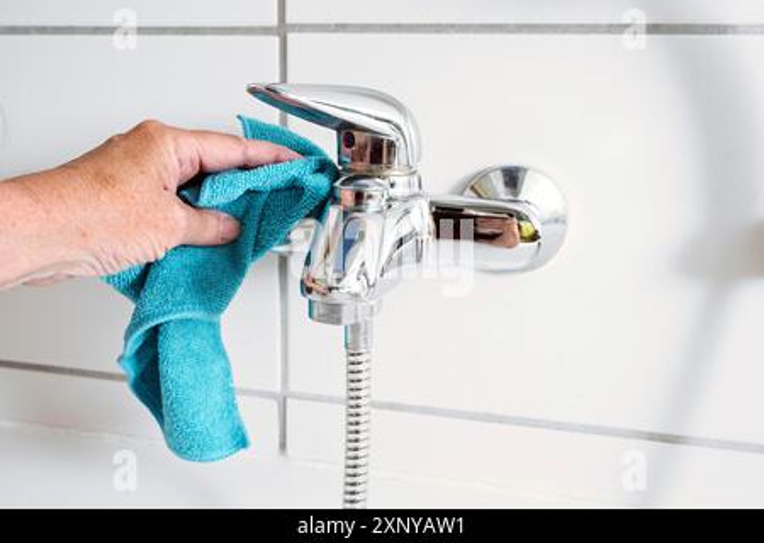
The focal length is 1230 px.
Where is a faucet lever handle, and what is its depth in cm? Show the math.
Position in the image: (352, 123)
Edge pixels: (248, 85), (418, 153)
Size in the image = √((418 - 248)² + (153 - 85)²) = 183 px
True size ≈ 10.2 cm
Distance = focal length · true size / size in the image = 1230 · 10.2 / 183 = 68.6 cm
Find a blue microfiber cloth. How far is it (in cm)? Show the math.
Position in the image: (206, 291)
Edge pixels: (165, 436), (280, 128)
Size in the image = √((280 - 165)² + (436 - 128)²) = 329 px
True size ≈ 20.2 cm
Distance = focal length · true size / size in the image = 1230 · 20.2 / 329 = 75.5 cm
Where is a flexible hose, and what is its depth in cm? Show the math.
Position in the image: (357, 414)
Edge pixels: (355, 508), (360, 323)
Size in the image = √((360 - 355)² + (508 - 323)²) = 185 px
True size ≈ 11.3 cm
Distance = focal length · true size / size in the image = 1230 · 11.3 / 185 = 75.1 cm
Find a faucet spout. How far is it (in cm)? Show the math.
Position in the image: (362, 250)
Edge pixels: (314, 319), (411, 195)
Size in the image = √((411 - 314)² + (319 - 195)²) = 157 px
True size ≈ 8.8 cm
Distance = focal length · true size / size in the image = 1230 · 8.8 / 157 = 68.9 cm
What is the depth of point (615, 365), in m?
0.81
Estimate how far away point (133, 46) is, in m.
0.85
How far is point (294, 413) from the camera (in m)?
0.88
